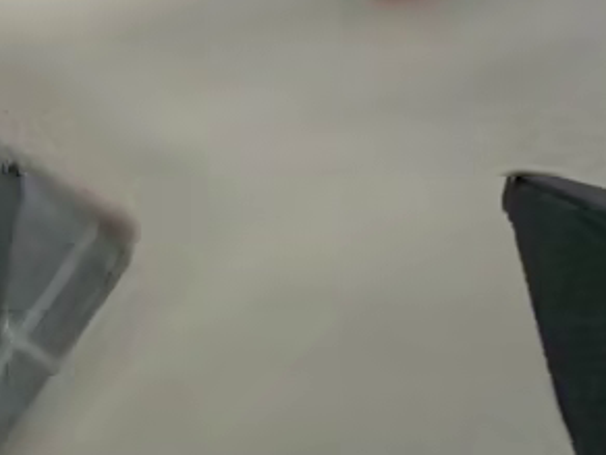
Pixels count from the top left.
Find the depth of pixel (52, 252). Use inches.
7 in
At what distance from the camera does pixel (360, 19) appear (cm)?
25 cm
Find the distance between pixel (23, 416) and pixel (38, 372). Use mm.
9 mm
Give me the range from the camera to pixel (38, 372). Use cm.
15 cm
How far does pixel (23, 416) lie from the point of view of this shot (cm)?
15 cm
